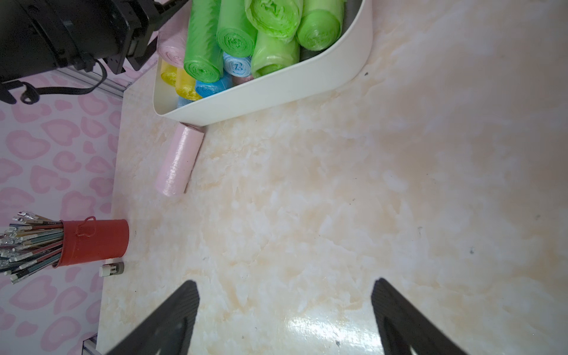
Which one is closer up, point x=124, y=335 or point x=199, y=32?
Answer:
Point x=199, y=32
Which one is closer up, point x=290, y=318 or point x=237, y=331?
Answer:
Point x=290, y=318
Which one is closer up, point x=444, y=159 or point x=271, y=242?
Answer:
Point x=444, y=159
Tell me the distance between the camera and point x=47, y=296. A rough figure will do.
Answer:
52 cm
